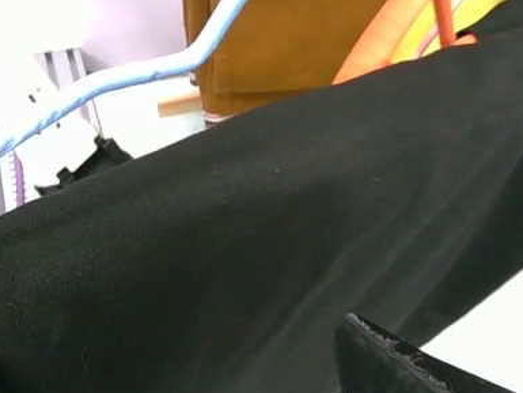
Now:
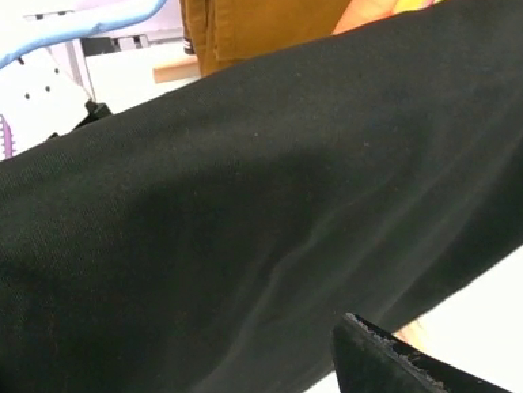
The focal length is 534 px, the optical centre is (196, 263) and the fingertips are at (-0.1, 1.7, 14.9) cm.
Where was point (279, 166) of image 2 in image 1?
[298, 199]
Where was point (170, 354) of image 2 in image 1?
[188, 376]
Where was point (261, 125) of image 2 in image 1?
[281, 162]
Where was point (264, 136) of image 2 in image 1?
[284, 172]
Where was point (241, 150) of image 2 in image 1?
[264, 184]
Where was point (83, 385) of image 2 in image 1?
out of view
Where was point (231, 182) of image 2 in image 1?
[255, 214]
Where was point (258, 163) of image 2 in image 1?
[280, 196]
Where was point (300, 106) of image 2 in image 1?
[316, 145]
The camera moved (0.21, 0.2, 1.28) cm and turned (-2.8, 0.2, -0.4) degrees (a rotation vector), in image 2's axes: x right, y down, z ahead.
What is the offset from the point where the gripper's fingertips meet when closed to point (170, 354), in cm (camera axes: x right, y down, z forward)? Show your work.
Match in image 1: (188, 376)
Lens distortion: too large to triangulate
Depth by eye ≈ 14.7 cm
Right of the camera = (x − centre x) × depth / focal length = (170 − 196) × 14.7 / 534 = -0.7 cm
Down from the camera = (y − centre y) × depth / focal length = (354 − 263) × 14.7 / 534 = 2.5 cm
Offset = (right, down, depth) − fingertips = (-0.7, 2.5, 14.7) − (-0.1, 1.7, 14.9) = (-0.6, 0.8, -0.2) cm
Would closing now pinch that exact spot? yes
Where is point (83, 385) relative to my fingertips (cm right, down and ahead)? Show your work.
Match in image 1: out of view, so can't triangulate
Depth by eye ≈ 13.2 cm
Right of the camera = (x − centre x) × depth / focal length = (83 − 196) × 13.2 / 534 = -2.8 cm
Down from the camera = (y − centre y) × depth / focal length = (385 − 263) × 13.2 / 534 = 3.0 cm
Offset = (right, down, depth) − fingertips = (-2.8, 3.0, 13.2) − (-0.1, 1.7, 14.9) = (-2.7, 1.3, -1.7) cm
Would closing now pinch that exact spot? maybe
